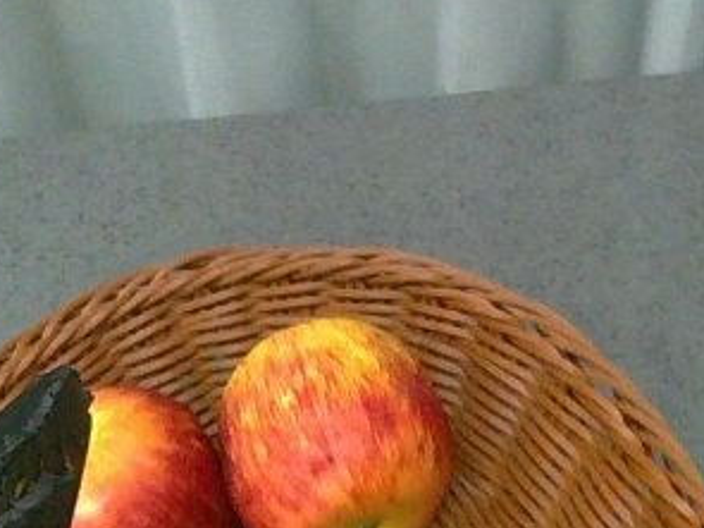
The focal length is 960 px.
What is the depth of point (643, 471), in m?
0.262
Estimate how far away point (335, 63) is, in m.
0.556
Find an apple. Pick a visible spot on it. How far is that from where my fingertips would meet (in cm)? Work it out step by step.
Where the fingertips would meet: pixel (467, 382), depth ≈ 10.2 cm
Apple: pixel (332, 419), depth ≈ 26.2 cm
Forward = object depth − fingertip depth = 26.2 − 10.2 = 16.0 cm
Right of the fingertips ≈ -2.3 cm
Down from the fingertips ≈ 4.4 cm
Total distance = √(forward² + right² + down²) = √(16.0² + (-2.3)² + 4.4²) = 16.8 cm
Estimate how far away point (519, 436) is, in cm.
30.3
